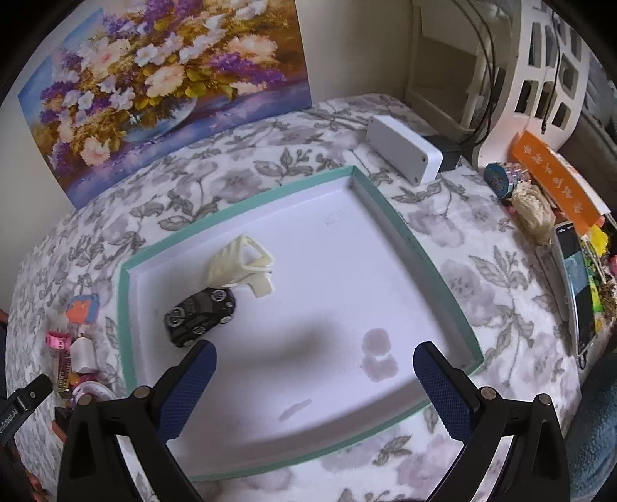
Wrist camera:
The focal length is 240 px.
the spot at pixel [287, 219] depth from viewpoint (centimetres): 24.5
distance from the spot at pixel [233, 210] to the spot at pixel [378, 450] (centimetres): 25.6
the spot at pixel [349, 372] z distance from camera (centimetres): 17.4
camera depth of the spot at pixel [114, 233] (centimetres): 27.0
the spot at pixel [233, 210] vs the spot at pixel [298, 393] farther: spot at pixel [233, 210]
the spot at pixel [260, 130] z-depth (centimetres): 34.1
